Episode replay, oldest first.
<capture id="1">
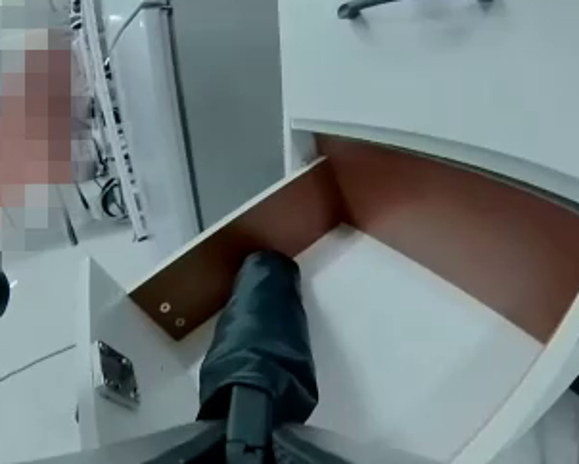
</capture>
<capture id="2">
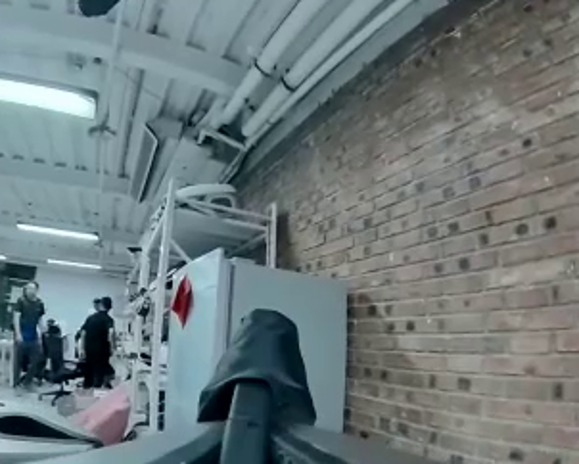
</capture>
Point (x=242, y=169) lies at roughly 98.3 inches from the camera.
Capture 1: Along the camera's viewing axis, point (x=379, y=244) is 14.8 inches out.
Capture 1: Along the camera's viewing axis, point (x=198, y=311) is 13.2 inches out.
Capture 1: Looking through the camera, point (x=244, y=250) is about 13.5 inches away.
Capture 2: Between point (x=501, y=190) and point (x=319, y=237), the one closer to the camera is point (x=501, y=190).
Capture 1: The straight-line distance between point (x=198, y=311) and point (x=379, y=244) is 9.6 inches.
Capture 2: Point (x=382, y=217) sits 46.0 inches from the camera.
